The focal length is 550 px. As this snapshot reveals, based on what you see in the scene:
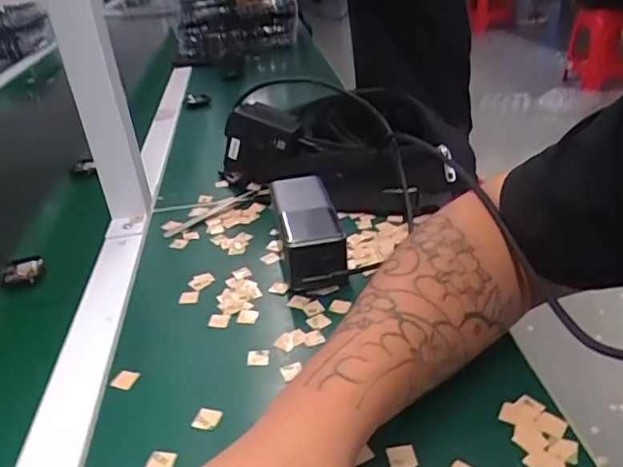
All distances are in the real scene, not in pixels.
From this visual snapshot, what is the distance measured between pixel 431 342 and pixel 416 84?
80.2 cm

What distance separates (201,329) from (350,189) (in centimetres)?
24.1

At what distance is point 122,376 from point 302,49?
3.869 feet

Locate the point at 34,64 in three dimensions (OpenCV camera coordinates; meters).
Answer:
(-0.804, -0.491, 1.600)

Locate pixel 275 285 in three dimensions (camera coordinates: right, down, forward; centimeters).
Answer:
(-3.1, 4.6, 48.2)

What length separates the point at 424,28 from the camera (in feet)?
3.66

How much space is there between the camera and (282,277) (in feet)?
1.60

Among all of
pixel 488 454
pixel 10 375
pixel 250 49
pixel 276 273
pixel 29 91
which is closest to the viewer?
pixel 488 454

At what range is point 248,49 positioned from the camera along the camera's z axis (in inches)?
52.59

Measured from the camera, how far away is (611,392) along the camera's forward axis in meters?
1.25

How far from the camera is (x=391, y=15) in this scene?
106.5cm

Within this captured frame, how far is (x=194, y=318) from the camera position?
17.93 inches

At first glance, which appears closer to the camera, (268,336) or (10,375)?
(268,336)

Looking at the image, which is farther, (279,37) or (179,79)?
(279,37)

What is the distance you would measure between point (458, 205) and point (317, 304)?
13.9 centimetres

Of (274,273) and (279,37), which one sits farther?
(279,37)

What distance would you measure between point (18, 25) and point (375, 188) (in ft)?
5.52

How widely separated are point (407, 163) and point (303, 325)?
248mm

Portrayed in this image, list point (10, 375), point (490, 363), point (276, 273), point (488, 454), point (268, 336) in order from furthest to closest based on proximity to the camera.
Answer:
point (10, 375) → point (276, 273) → point (268, 336) → point (490, 363) → point (488, 454)

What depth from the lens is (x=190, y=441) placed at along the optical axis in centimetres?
34.8

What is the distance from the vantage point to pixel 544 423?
0.34 m

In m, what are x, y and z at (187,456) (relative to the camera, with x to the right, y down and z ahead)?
(-0.076, 0.138, 0.341)

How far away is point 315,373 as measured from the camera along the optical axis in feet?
0.95
